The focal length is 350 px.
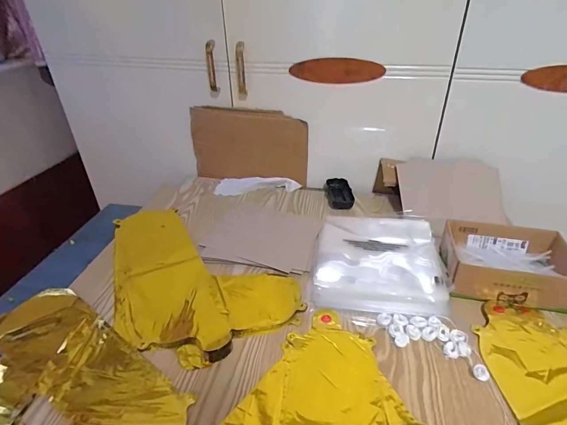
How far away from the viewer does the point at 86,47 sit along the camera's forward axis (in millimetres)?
973

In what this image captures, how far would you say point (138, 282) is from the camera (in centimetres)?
60.4

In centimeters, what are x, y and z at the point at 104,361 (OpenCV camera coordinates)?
(-23.5, 19.6, 46.9)

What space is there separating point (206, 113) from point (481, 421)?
2.533 feet

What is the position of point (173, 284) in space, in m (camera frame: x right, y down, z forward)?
(-0.182, 0.120, 0.587)

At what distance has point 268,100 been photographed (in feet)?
2.555

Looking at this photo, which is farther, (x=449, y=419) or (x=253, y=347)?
(x=253, y=347)

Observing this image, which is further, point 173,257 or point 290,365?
point 173,257

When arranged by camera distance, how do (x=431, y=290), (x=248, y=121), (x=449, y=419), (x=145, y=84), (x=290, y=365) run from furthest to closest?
1. (x=145, y=84)
2. (x=248, y=121)
3. (x=431, y=290)
4. (x=290, y=365)
5. (x=449, y=419)

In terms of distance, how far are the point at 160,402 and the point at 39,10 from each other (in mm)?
957

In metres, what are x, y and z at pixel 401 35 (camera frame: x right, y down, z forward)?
(0.245, -0.366, 0.710)

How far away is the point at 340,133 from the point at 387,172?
0.140 meters

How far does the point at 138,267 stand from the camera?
628 millimetres

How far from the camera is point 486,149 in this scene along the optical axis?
0.780 metres

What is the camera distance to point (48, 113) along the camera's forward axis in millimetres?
1168

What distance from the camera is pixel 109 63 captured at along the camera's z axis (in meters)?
1.001

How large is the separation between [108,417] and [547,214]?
966 mm

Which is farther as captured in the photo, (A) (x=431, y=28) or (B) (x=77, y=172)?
(B) (x=77, y=172)

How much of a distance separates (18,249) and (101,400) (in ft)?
2.294

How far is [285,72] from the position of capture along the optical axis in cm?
75.0

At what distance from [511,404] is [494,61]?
0.627m

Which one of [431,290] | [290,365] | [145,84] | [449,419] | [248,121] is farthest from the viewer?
[145,84]

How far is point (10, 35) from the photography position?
112.9 cm
